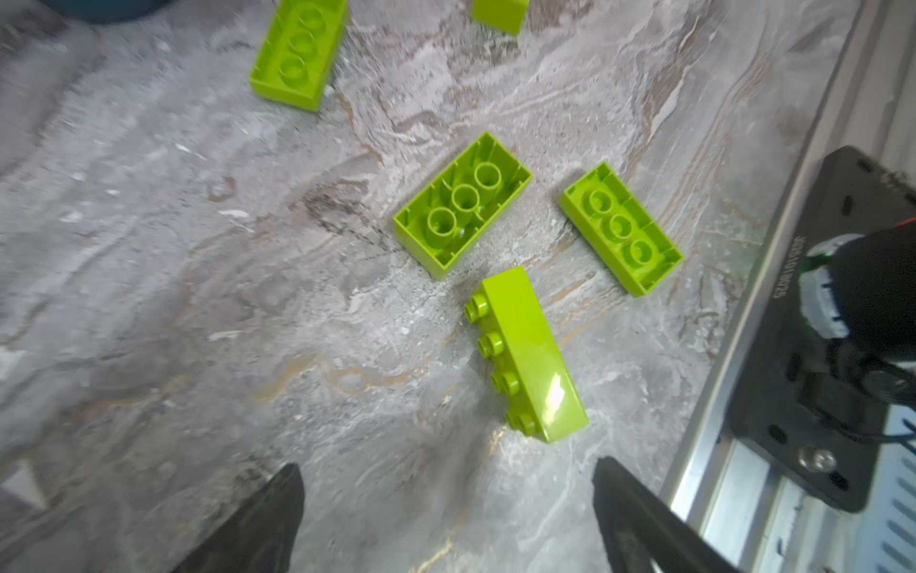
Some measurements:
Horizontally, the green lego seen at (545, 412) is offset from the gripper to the right.
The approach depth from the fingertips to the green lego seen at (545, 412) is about 0.03 m.
